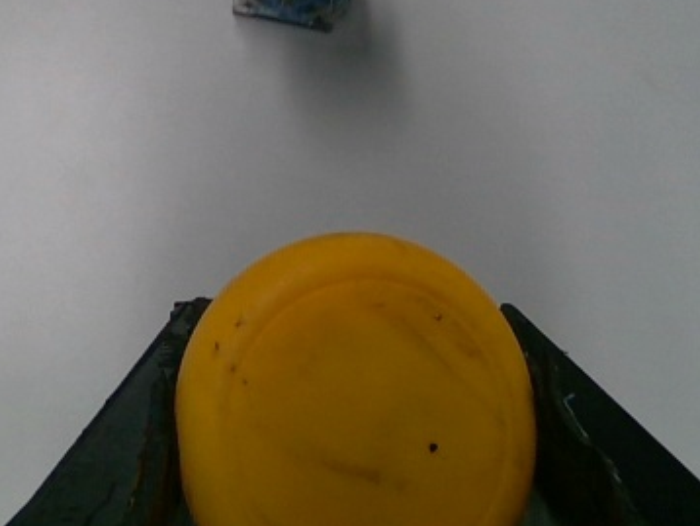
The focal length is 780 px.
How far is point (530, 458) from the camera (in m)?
0.077
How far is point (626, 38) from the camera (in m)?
0.246
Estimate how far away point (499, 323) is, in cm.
8.2
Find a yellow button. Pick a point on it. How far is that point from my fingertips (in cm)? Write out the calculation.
Where the fingertips would meet: at (323, 331), depth ≈ 10.0 cm
Yellow button: at (354, 419), depth ≈ 7.4 cm
Ahead = object depth - fingertip depth = 7.4 - 10.0 = -2.6 cm
Right of the fingertips ≈ 0.1 cm
Down from the fingertips ≈ 0.3 cm
Total distance = √(ahead² + right² + down²) = √((-2.6)² + 0.1² + 0.3²) = 2.6 cm
